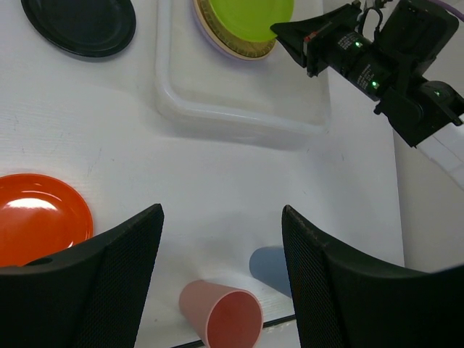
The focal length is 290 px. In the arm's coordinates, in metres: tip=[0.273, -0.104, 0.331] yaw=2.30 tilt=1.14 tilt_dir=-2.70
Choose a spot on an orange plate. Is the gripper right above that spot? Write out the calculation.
Orange plate: at (36, 225)
Going straight down, the gripper lands at: (114, 220)
Error right in the image ≈ -0.097 m
Error up in the image ≈ -0.008 m
Image right, in the arm's axes = (cos(yaw), sin(yaw)) = (cos(2.30), sin(2.30)) = (-0.666, 0.746)
Image up, in the arm's axes = (-sin(yaw), cos(yaw)) = (-0.746, -0.666)
Move = error right * image right + error up * image up = -0.097 * (-0.666, 0.746) + (-0.008) * (-0.746, -0.666) = (0.071, -0.067) m
New position = tip + move = (0.273, -0.104) + (0.071, -0.067) = (0.344, -0.171) m
Length of the move = sqrt(0.071^2 + (-0.067)^2) = 0.098 m
Lined up (within 0.02 m)? 0.098 >= 0.02, so no
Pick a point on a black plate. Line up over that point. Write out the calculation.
Black plate: at (80, 25)
Going straight down, the gripper lands at: (114, 220)
Error right in the image ≈ -0.073 m
Error up in the image ≈ 0.283 m
Image right, in the arm's axes = (cos(yaw), sin(yaw)) = (cos(2.30), sin(2.30)) = (-0.666, 0.746)
Image up, in the arm's axes = (-sin(yaw), cos(yaw)) = (-0.746, -0.666)
Move = error right * image right + error up * image up = -0.073 * (-0.666, 0.746) + 0.283 * (-0.746, -0.666) = (-0.162, -0.243) m
New position = tip + move = (0.273, -0.104) + (-0.162, -0.243) = (0.111, -0.347) m
Length of the move = sqrt((-0.162)^2 + (-0.243)^2) = 0.292 m
Already lined up (within 0.02 m)? 0.292 >= 0.02, so no
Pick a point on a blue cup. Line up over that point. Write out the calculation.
Blue cup: at (267, 262)
Going straight down, the gripper lands at: (114, 220)
Error right in the image ≈ 0.235 m
Error up in the image ≈ -0.066 m
Image right, in the arm's axes = (cos(yaw), sin(yaw)) = (cos(2.30), sin(2.30)) = (-0.666, 0.746)
Image up, in the arm's axes = (-sin(yaw), cos(yaw)) = (-0.746, -0.666)
Move = error right * image right + error up * image up = 0.235 * (-0.666, 0.746) + (-0.066) * (-0.746, -0.666) = (-0.107, 0.219) m
New position = tip + move = (0.273, -0.104) + (-0.107, 0.219) = (0.166, 0.115) m
Length of the move = sqrt((-0.107)^2 + 0.219^2) = 0.244 m
Already lined up (within 0.02 m)? 0.244 >= 0.02, so no
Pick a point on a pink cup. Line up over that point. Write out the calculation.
Pink cup: at (221, 317)
Going straight down, the gripper lands at: (114, 220)
Error right in the image ≈ 0.151 m
Error up in the image ≈ -0.142 m
Image right, in the arm's axes = (cos(yaw), sin(yaw)) = (cos(2.30), sin(2.30)) = (-0.666, 0.746)
Image up, in the arm's axes = (-sin(yaw), cos(yaw)) = (-0.746, -0.666)
Move = error right * image right + error up * image up = 0.151 * (-0.666, 0.746) + (-0.142) * (-0.746, -0.666) = (0.005, 0.207) m
New position = tip + move = (0.273, -0.104) + (0.005, 0.207) = (0.278, 0.103) m
Length of the move = sqrt(0.005^2 + 0.207^2) = 0.207 m
Already lined up (within 0.02 m)? 0.207 >= 0.02, so no
